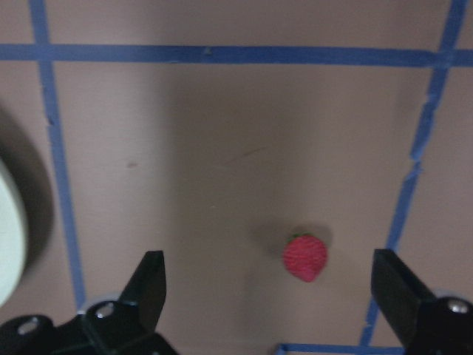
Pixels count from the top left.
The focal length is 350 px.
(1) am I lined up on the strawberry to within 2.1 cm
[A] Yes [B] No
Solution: [B]
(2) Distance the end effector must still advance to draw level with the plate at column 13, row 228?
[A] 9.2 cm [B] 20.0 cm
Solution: [A]
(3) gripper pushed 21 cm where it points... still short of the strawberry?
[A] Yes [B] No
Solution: [B]
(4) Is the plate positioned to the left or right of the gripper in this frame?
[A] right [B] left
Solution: [B]
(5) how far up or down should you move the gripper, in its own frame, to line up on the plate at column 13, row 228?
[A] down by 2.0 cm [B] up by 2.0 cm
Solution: [A]
